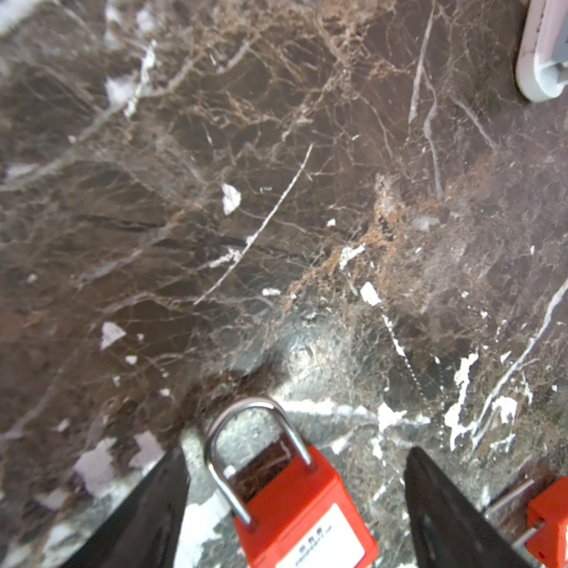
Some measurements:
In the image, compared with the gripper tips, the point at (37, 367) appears higher.
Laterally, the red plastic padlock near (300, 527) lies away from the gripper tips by 3 mm right.
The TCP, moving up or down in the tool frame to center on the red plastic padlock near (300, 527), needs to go 29 mm down.
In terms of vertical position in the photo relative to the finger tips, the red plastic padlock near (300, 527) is further down.
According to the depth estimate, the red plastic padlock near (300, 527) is 107 mm from the camera.
